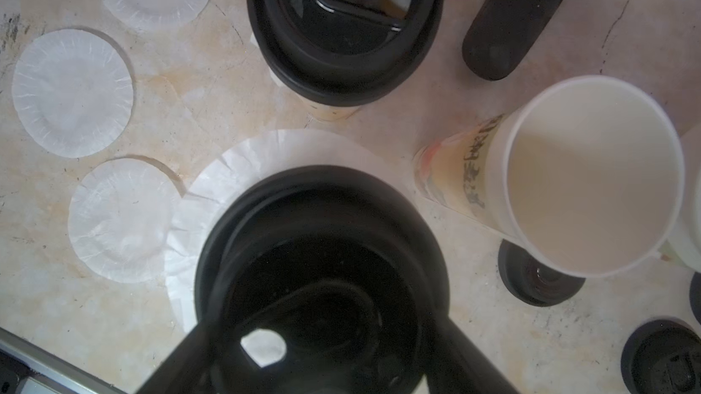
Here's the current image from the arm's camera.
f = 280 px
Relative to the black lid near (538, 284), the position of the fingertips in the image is lower.
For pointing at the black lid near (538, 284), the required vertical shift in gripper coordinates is down.
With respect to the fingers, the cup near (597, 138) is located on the right.
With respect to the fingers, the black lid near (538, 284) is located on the right.
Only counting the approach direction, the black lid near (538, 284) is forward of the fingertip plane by 15.2 cm.
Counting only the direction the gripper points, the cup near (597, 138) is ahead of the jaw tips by 8.7 cm.
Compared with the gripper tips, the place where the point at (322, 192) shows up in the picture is higher.
